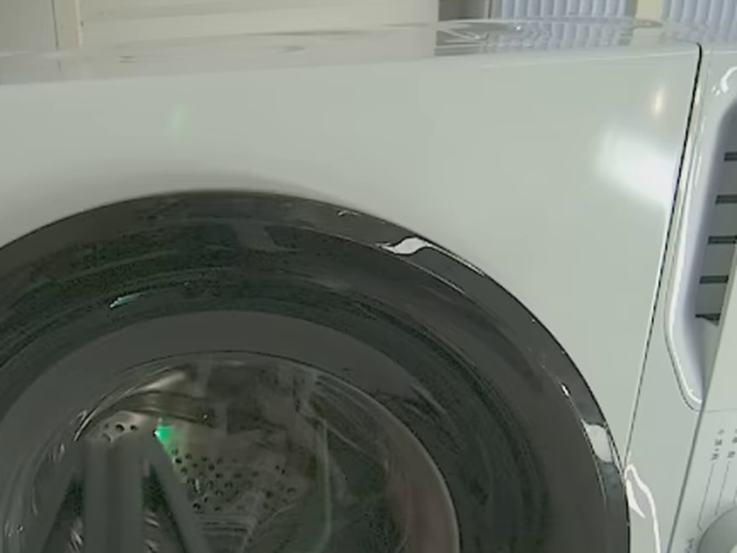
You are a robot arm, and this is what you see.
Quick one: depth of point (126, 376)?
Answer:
It's about 18.1 inches away.
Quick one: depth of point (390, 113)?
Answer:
It's about 16.6 inches away.
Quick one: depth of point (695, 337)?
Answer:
It's about 19.8 inches away.
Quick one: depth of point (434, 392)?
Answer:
It's about 18.4 inches away.
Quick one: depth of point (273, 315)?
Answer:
It's about 17.4 inches away.
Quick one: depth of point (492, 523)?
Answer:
It's about 19.8 inches away.
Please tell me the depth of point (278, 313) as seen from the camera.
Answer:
Roughly 17.4 inches from the viewpoint.
